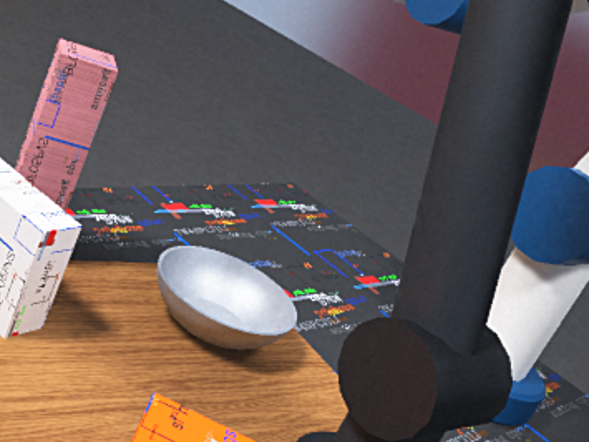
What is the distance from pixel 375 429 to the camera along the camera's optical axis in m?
0.551

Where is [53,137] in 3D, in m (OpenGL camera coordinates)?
(-0.187, 0.065, -0.674)

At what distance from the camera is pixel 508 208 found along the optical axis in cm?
53.7

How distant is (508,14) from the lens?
1.688 feet

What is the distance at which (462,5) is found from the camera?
94.9 cm

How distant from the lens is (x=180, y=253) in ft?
2.547

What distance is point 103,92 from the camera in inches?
26.29

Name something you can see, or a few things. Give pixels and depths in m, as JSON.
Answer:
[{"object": "bowl", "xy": [223, 298], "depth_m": 0.796}]

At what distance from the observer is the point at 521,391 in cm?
83.5

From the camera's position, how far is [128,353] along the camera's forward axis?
0.670 meters

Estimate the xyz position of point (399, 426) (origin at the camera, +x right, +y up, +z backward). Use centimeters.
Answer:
(5.8, -11.8, -54.0)
